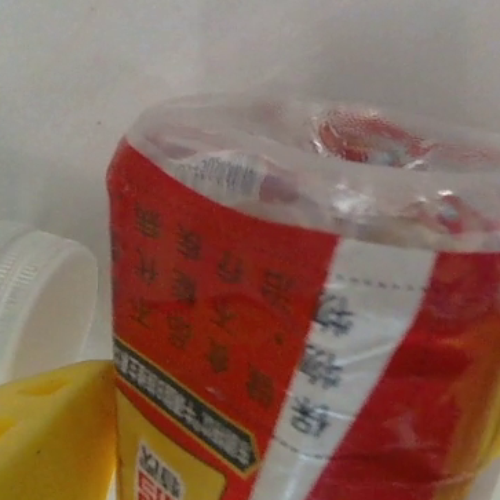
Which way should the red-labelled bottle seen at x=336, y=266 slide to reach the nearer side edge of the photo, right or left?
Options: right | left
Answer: right
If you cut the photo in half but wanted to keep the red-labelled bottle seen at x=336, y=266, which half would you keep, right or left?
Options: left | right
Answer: right
